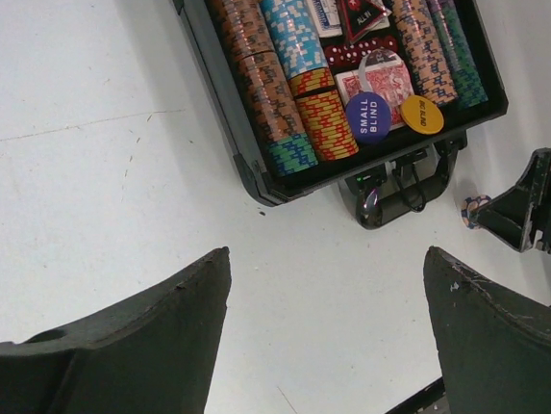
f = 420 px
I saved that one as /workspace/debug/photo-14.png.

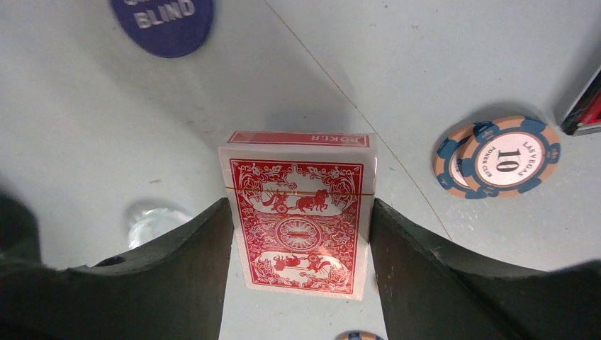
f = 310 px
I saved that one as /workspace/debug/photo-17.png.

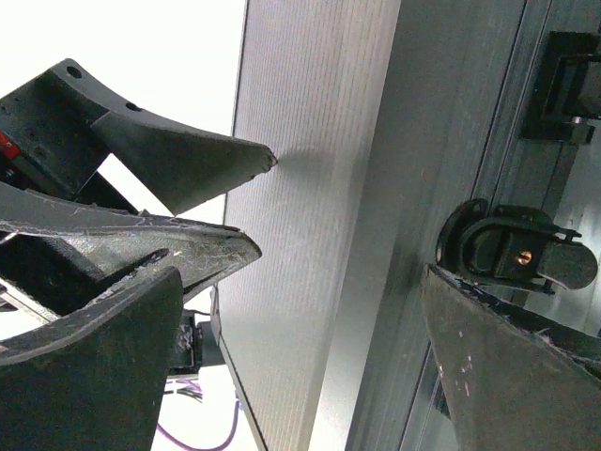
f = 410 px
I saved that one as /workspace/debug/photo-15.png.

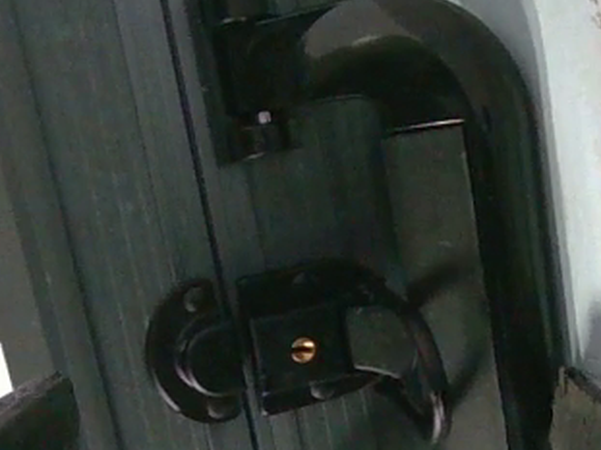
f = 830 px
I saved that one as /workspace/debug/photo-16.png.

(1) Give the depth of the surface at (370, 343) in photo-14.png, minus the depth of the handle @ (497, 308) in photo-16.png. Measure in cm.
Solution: 24 cm.
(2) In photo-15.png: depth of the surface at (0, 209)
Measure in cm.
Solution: 14 cm.
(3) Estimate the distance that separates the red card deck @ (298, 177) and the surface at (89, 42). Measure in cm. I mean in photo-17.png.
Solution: 12 cm.
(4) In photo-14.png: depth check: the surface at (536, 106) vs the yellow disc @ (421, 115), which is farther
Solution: The surface at (536, 106).
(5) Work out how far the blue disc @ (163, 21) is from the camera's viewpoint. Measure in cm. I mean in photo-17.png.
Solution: 13 cm.
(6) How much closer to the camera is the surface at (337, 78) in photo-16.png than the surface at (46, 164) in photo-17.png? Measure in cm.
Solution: 3 cm.
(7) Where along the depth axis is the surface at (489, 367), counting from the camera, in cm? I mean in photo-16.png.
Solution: 15 cm.
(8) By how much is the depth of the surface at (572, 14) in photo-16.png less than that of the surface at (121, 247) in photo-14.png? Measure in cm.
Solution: 18 cm.
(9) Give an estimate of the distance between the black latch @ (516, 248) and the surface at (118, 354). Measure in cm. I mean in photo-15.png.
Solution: 14 cm.
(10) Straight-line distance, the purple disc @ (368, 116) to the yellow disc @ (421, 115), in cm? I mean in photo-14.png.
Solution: 6 cm.
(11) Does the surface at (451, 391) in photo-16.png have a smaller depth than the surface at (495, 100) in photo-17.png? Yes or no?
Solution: No.
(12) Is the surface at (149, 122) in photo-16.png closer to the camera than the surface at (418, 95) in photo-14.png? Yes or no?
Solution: Yes.
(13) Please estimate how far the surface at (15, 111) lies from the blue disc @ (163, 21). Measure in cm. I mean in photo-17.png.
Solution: 12 cm.
